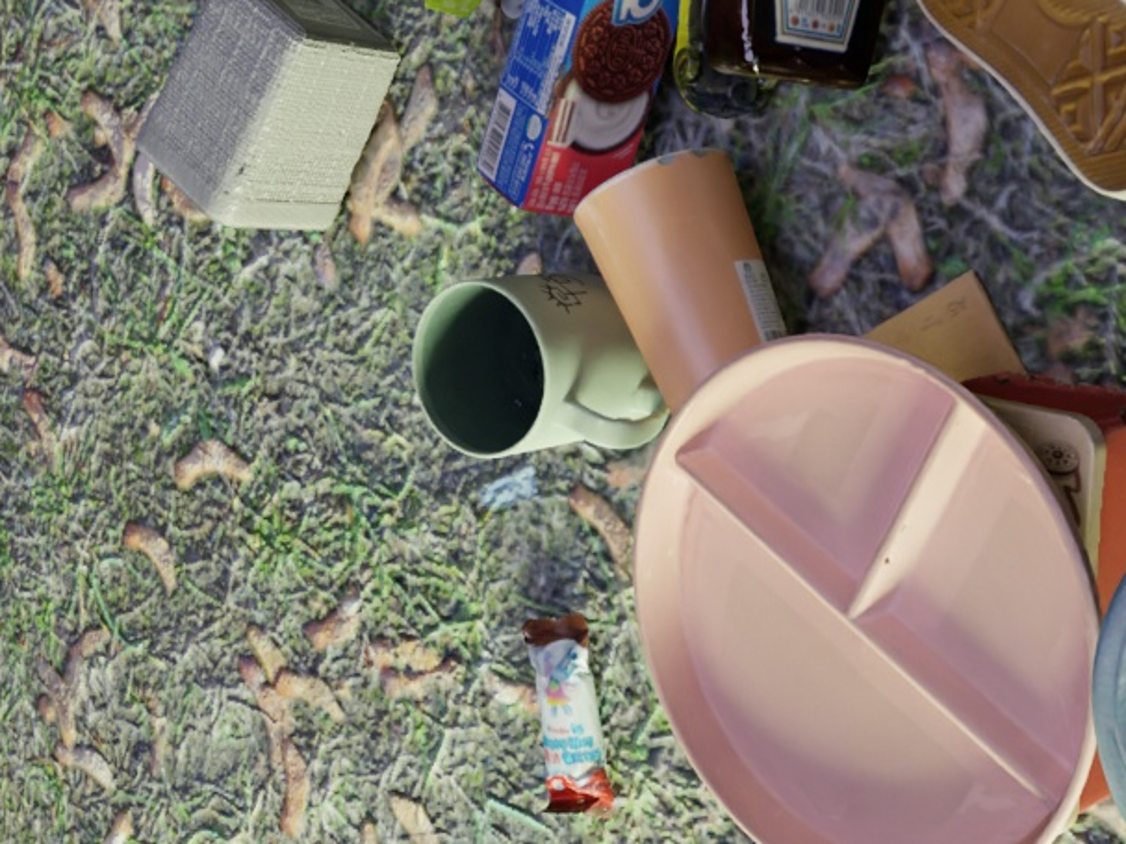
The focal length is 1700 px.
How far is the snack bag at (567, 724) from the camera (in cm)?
87.3
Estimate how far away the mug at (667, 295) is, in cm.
77.5
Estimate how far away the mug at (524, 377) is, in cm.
80.5
